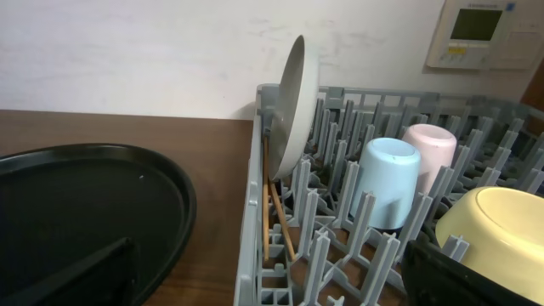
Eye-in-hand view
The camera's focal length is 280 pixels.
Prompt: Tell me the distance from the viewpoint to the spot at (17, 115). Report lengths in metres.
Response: 0.598 metres

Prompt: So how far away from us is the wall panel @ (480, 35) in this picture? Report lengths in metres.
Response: 0.547 metres

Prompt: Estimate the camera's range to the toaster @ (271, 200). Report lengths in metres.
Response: not in this picture

